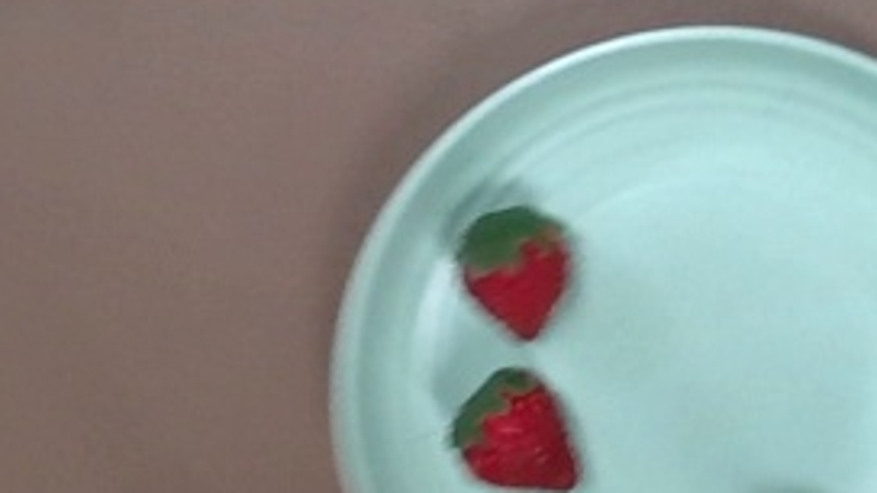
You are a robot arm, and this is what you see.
- Sorting detections by x ascending, would the pale mint-green plate at (817, 323) come before or after an object sitting exactly at the image centre?
A. after
B. before
- A
- Along a one-metre shelf, which could you line up more of, end to end: the pale mint-green plate at (817, 323) or the small red strawberry at (511, 436)?
A. the pale mint-green plate
B. the small red strawberry
- B
